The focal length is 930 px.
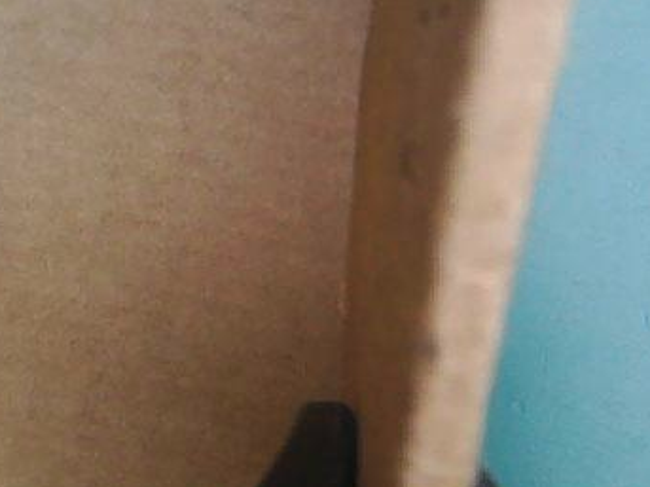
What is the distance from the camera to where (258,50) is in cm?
16.2

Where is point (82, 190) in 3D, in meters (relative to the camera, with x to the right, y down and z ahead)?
(-0.043, -0.009, 0.167)

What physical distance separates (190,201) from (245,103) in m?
0.020

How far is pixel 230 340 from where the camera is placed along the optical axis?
0.170 meters

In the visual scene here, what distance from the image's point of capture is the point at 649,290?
28.4 cm

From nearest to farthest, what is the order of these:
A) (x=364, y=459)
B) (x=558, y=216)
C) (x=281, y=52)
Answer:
(x=364, y=459)
(x=281, y=52)
(x=558, y=216)

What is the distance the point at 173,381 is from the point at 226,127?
1.86 inches

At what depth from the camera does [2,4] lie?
0.536ft

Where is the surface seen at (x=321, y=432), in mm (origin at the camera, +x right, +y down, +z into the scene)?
(0, 22, 109)

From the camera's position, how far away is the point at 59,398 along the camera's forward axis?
174 mm

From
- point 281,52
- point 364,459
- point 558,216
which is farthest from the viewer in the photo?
point 558,216

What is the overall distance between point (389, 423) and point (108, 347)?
10.4 cm

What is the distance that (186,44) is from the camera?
162 millimetres

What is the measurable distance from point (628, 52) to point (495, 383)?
0.363 ft

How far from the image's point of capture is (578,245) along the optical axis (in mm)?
286

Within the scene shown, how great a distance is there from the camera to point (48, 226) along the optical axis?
16.9 cm

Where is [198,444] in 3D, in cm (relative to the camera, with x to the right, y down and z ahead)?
(-2.3, 3.7, 17.3)

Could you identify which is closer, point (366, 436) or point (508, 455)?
point (366, 436)

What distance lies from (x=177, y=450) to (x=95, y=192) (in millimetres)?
49

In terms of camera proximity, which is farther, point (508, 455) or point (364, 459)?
point (508, 455)

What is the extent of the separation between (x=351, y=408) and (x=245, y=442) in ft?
0.181

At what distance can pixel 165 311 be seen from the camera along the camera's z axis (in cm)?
17.0
